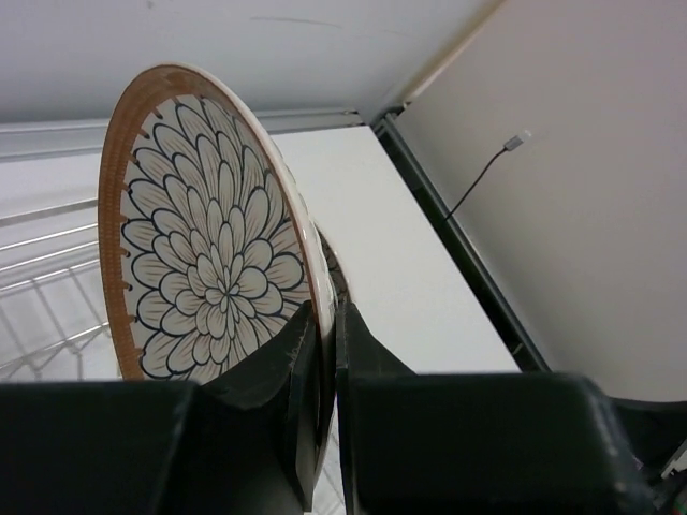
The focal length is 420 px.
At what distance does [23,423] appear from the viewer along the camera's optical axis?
0.031 meters

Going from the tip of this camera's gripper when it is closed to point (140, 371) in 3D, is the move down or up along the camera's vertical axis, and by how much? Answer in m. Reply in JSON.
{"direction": "down", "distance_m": 0.039}

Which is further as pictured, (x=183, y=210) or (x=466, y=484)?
(x=183, y=210)

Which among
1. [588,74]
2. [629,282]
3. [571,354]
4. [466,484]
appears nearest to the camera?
[466,484]

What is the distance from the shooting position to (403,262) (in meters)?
0.721

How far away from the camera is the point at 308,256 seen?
0.397 feet

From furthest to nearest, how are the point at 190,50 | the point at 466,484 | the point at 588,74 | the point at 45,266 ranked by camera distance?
the point at 588,74 > the point at 190,50 > the point at 45,266 > the point at 466,484

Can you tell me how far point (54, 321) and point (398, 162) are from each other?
837mm

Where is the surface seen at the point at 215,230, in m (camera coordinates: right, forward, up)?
(-0.055, 0.175, 0.012)

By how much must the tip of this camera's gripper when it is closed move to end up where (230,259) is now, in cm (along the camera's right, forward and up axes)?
(-4.2, 2.5, 1.8)

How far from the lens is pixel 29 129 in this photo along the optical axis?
45.5cm

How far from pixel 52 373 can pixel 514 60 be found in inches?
35.41

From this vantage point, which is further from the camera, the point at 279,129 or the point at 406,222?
the point at 406,222

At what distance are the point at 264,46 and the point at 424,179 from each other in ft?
1.765

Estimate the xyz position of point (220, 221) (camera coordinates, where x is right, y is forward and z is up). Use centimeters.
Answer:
(-5.2, 17.2, 1.5)

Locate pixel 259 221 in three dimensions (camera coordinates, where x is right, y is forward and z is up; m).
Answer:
(-0.033, 0.159, 0.014)

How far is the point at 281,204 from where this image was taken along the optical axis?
0.150m

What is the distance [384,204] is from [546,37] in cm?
44.3

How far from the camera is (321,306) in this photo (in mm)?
119

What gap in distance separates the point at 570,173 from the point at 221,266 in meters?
0.834

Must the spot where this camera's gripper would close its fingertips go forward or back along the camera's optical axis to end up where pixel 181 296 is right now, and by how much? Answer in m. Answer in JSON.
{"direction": "forward", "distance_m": 0.048}

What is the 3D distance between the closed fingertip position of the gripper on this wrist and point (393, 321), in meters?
0.507

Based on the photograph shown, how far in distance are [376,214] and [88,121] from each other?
0.438 m

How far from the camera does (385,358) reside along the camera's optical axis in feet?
0.295

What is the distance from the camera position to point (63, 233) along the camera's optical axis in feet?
1.358

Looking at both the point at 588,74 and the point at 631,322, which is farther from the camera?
the point at 631,322

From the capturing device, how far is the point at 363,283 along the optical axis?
0.640 m
